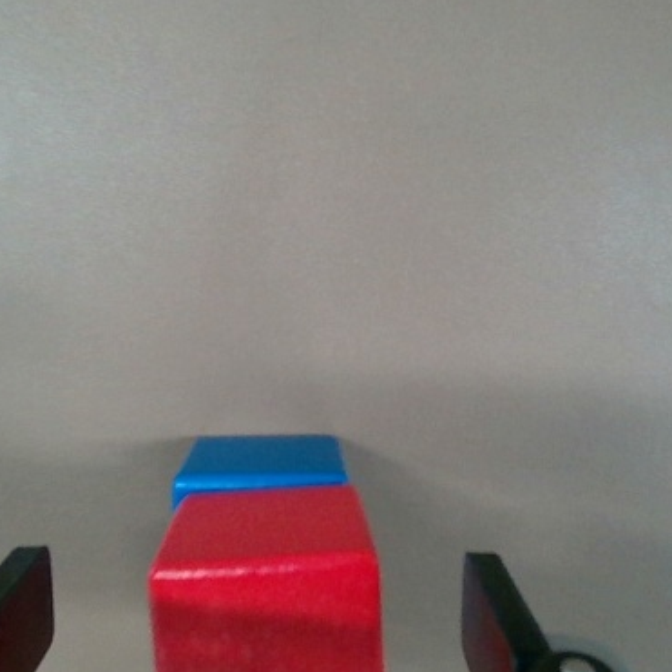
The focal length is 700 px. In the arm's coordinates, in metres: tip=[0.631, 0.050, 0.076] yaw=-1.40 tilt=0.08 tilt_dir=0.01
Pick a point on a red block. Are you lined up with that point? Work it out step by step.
Red block: pixel (265, 627)
Going straight down, the gripper lands at: (264, 569)
Error right in the picture ≈ 0.001 m
Error up in the picture ≈ -0.004 m
Picture right, in the arm's axes = (cos(yaw), sin(yaw)) = (cos(-1.40), sin(-1.40)) = (0.170, -0.985)
Picture up, in the arm's axes = (-sin(yaw), cos(yaw)) = (0.985, 0.170)
Move = error right × picture right + error up × picture up = 0.001 × (0.170, -0.985) + (-0.004) × (0.985, 0.170) = (-0.004, -0.002) m
New position = tip + move = (0.631, 0.050) + (-0.004, -0.002) = (0.627, 0.048) m
Distance to move = √((-0.004)² + (-0.002)²) = 0.004 m
Lined up (within 0.02 m)? 0.004 < 0.02, so yes
